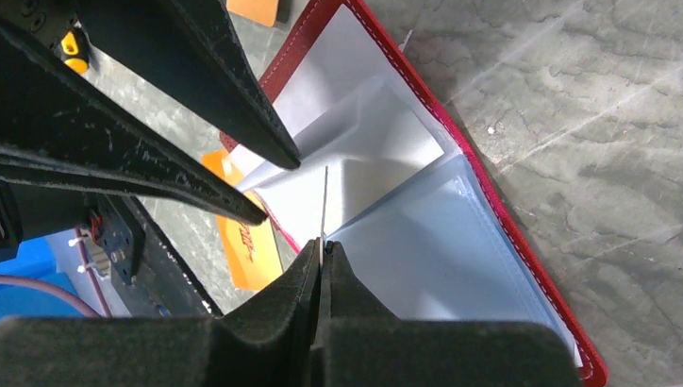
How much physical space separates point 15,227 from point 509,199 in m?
0.37

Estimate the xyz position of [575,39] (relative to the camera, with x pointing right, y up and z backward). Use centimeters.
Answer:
(6.4, 4.2, -11.1)

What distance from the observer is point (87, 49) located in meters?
0.33

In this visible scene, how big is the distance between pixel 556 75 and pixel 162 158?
0.354 ft

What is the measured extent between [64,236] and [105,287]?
103mm

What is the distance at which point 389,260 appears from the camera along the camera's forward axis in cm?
16.5

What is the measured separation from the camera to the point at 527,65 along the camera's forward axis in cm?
12.0

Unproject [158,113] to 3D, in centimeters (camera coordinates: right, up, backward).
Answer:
(-12.4, 5.4, -27.8)

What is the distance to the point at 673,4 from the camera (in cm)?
9.7

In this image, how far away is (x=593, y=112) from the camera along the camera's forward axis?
0.11 meters

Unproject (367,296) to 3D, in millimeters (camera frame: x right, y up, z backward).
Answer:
(6, -23, -91)

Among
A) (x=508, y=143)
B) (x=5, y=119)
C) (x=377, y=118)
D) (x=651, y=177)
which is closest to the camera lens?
(x=5, y=119)

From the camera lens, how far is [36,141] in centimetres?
7.1

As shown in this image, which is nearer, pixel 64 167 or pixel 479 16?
pixel 64 167

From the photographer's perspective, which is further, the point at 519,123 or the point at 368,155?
the point at 368,155

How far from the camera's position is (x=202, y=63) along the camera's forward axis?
0.339 feet

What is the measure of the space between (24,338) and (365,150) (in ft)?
0.44

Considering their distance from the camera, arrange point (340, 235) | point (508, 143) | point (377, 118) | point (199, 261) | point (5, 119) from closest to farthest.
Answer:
point (5, 119), point (508, 143), point (377, 118), point (340, 235), point (199, 261)

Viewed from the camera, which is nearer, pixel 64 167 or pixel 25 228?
pixel 64 167

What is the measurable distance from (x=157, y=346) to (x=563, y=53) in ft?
0.40

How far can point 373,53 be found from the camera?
0.491ft

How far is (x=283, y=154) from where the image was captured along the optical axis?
0.14m
